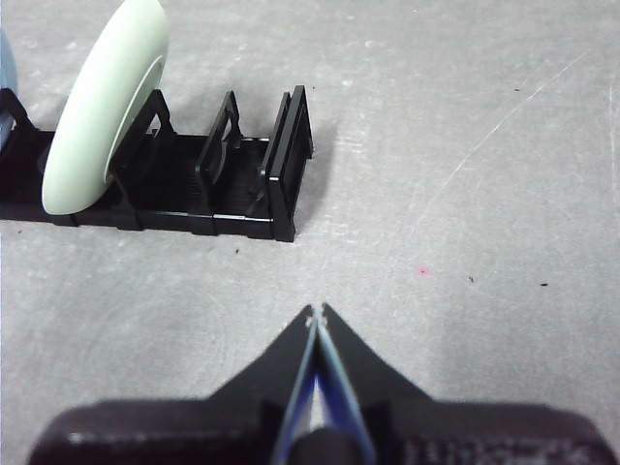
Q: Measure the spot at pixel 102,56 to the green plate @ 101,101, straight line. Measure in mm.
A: The segment joining the spot at pixel 102,56 and the green plate @ 101,101 has a length of 27mm.
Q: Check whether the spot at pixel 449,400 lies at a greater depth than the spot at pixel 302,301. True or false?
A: False.
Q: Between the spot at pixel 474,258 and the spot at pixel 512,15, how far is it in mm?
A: From the spot at pixel 512,15 to the spot at pixel 474,258 it is 392mm.
